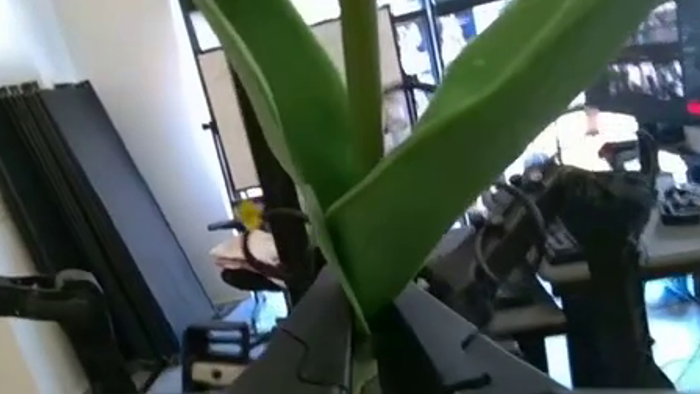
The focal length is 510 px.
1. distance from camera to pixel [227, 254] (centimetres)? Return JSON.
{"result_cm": 270.0}
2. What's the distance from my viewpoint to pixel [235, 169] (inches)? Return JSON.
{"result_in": 127.3}
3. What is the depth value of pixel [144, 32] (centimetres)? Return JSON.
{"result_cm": 328.5}
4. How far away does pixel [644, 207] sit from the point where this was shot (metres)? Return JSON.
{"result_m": 0.502}
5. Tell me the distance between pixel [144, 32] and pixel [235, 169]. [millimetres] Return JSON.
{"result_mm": 1101}
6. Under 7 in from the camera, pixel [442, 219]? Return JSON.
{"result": true}
